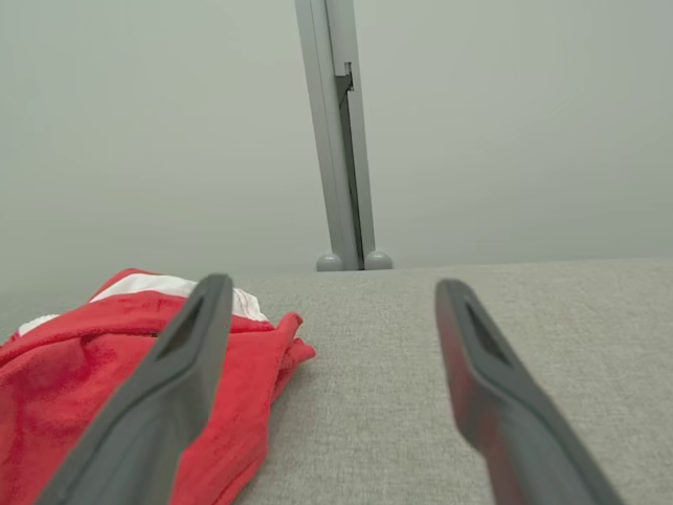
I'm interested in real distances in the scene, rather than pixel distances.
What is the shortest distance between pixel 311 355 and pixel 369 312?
0.087 metres

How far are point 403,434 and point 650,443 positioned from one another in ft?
0.375

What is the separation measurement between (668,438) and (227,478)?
0.203 meters

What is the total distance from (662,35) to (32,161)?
2.731 feet

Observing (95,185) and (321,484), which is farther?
(95,185)

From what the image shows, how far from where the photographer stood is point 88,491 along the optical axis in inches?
2.40

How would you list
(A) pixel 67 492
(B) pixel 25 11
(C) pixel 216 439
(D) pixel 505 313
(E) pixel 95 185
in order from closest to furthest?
1. (A) pixel 67 492
2. (C) pixel 216 439
3. (D) pixel 505 313
4. (B) pixel 25 11
5. (E) pixel 95 185

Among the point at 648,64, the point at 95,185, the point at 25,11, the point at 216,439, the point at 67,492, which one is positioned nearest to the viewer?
the point at 67,492

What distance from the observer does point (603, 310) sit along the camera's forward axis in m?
0.336

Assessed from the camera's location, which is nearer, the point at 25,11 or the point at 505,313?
the point at 505,313

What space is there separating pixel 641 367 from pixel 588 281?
0.111m

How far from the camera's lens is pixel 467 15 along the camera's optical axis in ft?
1.909

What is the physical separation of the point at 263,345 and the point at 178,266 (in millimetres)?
562

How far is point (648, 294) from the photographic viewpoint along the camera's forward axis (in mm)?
349

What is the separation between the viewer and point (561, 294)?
0.362m

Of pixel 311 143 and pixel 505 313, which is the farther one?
pixel 311 143

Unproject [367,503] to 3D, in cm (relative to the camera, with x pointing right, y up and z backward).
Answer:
(1.4, -10.9, -22.0)

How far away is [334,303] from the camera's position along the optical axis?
386 millimetres

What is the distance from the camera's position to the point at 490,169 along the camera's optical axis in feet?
2.142

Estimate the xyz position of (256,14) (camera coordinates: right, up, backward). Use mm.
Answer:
(-95, 285, -616)

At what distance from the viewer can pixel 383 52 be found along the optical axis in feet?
2.014

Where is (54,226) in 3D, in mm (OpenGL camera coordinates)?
(-435, 40, -791)

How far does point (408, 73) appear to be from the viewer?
619 mm
